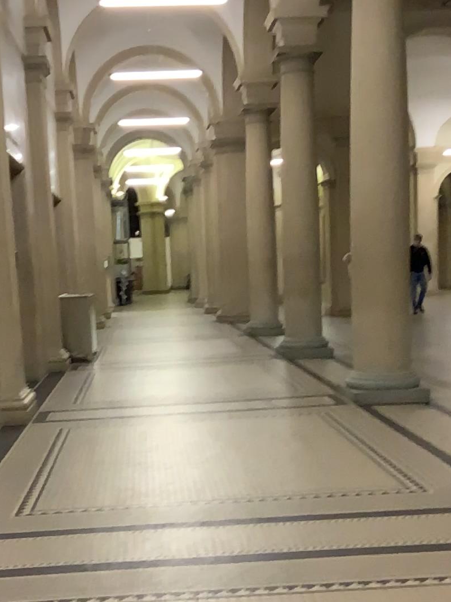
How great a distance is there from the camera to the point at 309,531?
4509 millimetres

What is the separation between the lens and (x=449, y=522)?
14.9 feet

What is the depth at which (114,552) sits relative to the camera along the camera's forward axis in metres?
4.26

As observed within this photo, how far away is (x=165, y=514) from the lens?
15.9ft

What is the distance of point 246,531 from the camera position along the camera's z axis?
4.53m
